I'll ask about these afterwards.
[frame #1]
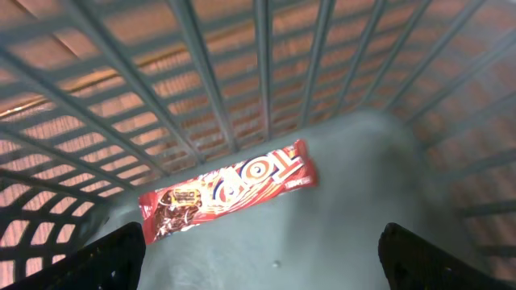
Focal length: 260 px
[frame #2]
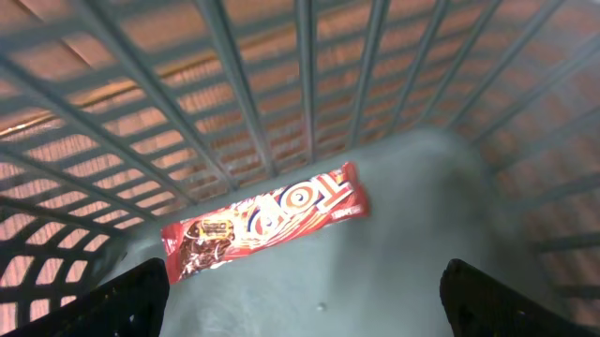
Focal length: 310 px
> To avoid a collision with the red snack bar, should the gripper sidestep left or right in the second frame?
right
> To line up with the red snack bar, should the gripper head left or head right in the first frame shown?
left
